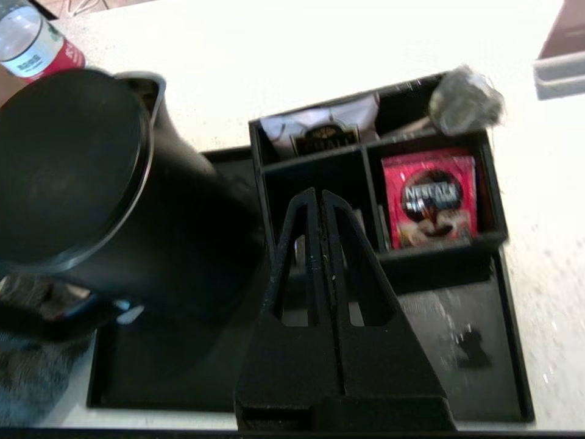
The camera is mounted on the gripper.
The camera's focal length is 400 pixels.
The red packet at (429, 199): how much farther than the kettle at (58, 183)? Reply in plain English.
9.2 cm more distance.

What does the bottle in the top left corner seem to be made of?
Clear plastic

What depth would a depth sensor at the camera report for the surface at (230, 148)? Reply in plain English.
I'd say 40.1 cm.

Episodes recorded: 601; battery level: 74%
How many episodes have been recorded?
601 episodes have been recorded.

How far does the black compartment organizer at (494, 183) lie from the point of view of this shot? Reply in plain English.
The depth is 27.8 cm.

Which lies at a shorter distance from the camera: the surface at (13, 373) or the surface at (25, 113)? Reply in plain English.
The nearer one is the surface at (25, 113).

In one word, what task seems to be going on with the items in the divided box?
Sorting

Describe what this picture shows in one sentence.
A black gripper reaches over a dark tray holding a kettle and a divided box with sachets in it, all on a pale speckled counter.

